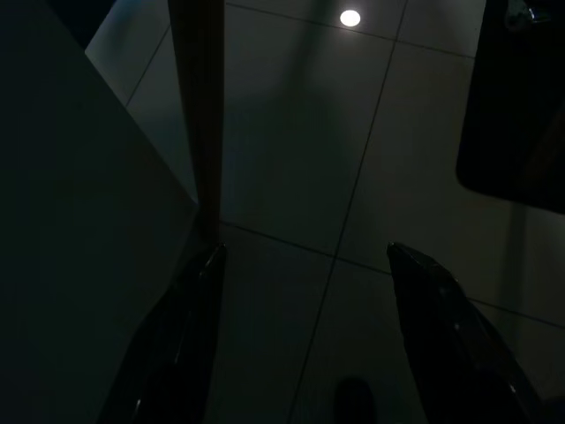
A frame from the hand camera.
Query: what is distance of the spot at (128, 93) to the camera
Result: 32.8 inches or so.
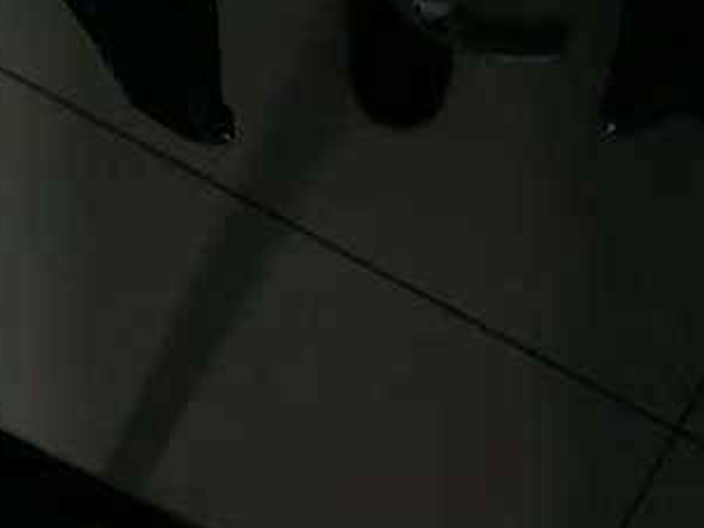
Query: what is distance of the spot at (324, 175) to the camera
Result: 26.1 inches or so.
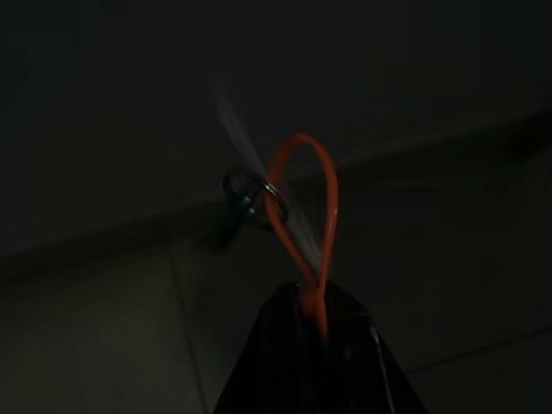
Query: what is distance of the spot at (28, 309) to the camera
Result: 29.1 inches or so.
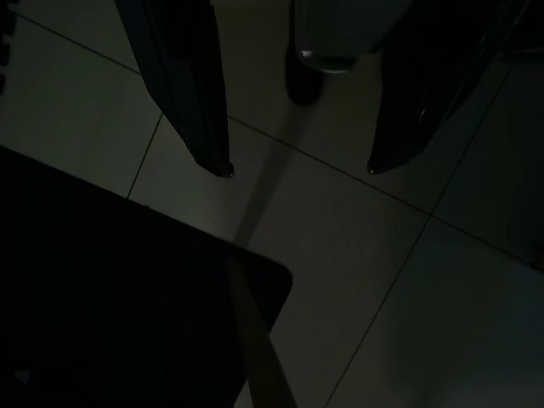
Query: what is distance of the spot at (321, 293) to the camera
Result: 29.9 inches or so.
